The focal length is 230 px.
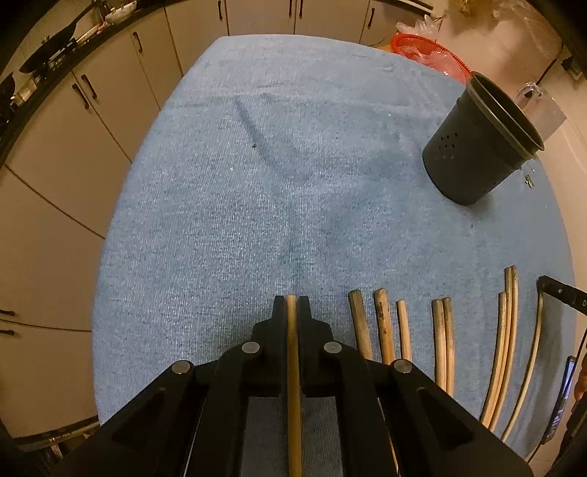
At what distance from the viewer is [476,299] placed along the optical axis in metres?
0.135

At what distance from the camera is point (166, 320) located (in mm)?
117

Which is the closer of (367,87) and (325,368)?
(325,368)

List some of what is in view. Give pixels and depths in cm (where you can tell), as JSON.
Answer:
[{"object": "blue towel", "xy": [275, 183], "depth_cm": 15.3}, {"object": "single wooden chopstick", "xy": [293, 367]}, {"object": "dark cylindrical utensil holder", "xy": [473, 146], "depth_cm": 11.1}]

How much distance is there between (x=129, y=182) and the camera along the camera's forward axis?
0.478 feet

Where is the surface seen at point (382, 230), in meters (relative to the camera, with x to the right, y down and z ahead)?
(0.062, -0.010, 0.147)

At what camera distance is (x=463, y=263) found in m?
0.144

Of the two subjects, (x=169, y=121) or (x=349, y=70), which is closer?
(x=169, y=121)

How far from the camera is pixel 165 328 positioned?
11.5 cm

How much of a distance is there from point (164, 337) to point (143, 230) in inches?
2.95

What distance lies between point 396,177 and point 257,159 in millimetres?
111

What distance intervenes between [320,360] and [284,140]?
0.157m

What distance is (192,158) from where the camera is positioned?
156 millimetres

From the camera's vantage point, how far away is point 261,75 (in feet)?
0.655

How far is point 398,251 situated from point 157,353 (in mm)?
172

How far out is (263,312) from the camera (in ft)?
0.411

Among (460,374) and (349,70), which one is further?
(349,70)

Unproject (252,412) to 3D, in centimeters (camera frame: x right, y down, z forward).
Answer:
(-2.3, 9.9, 10.4)
